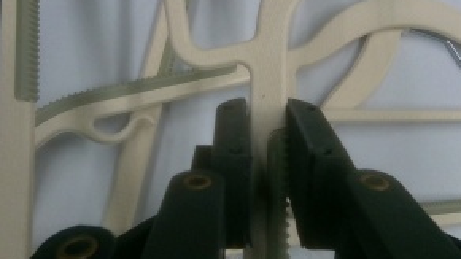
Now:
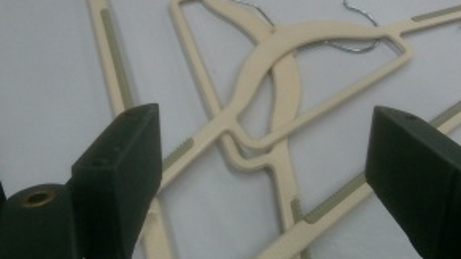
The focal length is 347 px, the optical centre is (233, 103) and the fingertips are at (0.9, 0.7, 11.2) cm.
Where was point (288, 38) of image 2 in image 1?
[409, 11]
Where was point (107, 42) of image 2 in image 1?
out of view
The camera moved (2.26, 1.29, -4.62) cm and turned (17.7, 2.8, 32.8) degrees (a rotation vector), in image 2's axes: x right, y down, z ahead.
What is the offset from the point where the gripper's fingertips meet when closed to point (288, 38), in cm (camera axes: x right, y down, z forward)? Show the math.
In image 1: (409, 11)
Lens distortion: small
Without the rotation = (409, 11) rotated by (-17.7, -2.8, -32.8) degrees = (336, 47)
Disparity in x = 336 − 288 = 48 px
Pixels from centre = 336 − 233 = 103 px
Depth = (focal length × move right − pixels from centre × move ahead) ÷ disparity = (347 × 2.26 − 103 × (-4.62)) ÷ 48 = (784.22 − (-475.86)) ÷ 48 = 1260.08 ÷ 48 = 26.3 cm
Right of the camera = (x − centre x) × depth ÷ focal length = (288 − 233) × 26.3 ÷ 347 = 4.2 cm
Down from the camera = (y − centre y) × depth ÷ focal length = (38 − 103) × 26.3 ÷ 347 = -4.9 cm
From the fingertips = (right, down, depth) − fingertips = (4.2, -4.9, 26.3) − (0.9, 0.7, 11.2) = (3.3, -5.6, 15.1) cm
Between the fingers? no
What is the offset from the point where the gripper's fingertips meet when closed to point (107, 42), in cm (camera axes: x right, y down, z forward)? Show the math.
In image 1: out of view, so can't triangulate
Estimated depth ≈ 25.0 cm
Right of the camera = (x − centre x) × depth ÷ focal length = (107 − 233) × 25.0 ÷ 347 = -9.1 cm
Down from the camera = (y − centre y) × depth ÷ focal length = (42 − 103) × 25.0 ÷ 347 = -4.4 cm
From the fingertips = (right, down, depth) − fingertips = (-9.1, -4.4, 25.0) − (0.9, 0.7, 11.2) = (-10.0, -5.1, 13.8) cm
Between the fingers? no
